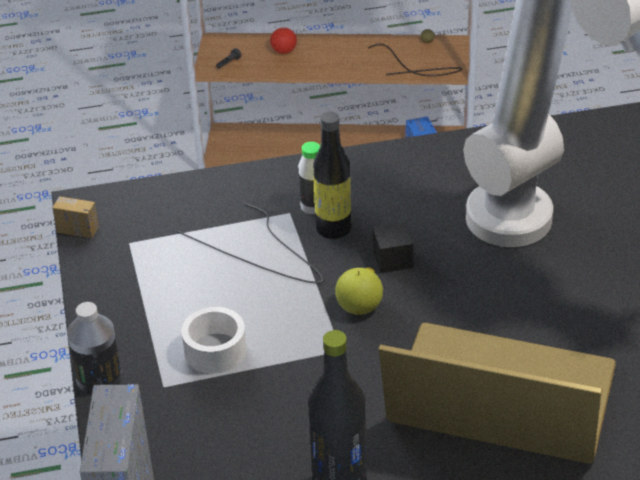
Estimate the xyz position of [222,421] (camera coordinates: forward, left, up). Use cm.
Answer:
(218.8, 14.4, -26.7)

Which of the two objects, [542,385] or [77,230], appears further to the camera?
[77,230]

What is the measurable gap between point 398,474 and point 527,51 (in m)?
0.65

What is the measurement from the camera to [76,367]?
7.260 ft

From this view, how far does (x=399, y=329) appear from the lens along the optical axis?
91.34 inches

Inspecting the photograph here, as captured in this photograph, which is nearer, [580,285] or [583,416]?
[583,416]

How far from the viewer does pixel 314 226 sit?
8.240 feet

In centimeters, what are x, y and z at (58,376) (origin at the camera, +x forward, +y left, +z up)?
(352.0, 61.9, -32.3)

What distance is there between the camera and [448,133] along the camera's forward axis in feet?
8.84

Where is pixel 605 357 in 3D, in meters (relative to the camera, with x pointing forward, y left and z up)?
(2.244, -0.431, -0.177)

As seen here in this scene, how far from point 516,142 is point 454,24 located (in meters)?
2.32

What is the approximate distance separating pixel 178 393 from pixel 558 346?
0.58m

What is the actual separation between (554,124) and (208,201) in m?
0.61

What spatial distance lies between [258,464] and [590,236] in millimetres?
718

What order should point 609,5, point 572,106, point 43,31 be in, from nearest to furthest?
point 609,5 → point 572,106 → point 43,31

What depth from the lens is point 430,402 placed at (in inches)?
82.53

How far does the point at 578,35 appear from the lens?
14.863 ft

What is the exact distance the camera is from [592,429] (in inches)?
79.82

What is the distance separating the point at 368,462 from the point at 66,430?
4.694ft

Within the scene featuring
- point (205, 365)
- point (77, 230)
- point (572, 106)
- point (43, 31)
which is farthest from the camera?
point (43, 31)

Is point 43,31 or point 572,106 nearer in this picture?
point 572,106

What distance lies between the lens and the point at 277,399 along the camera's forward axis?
2.22 meters

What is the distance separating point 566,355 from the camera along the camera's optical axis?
2.25m
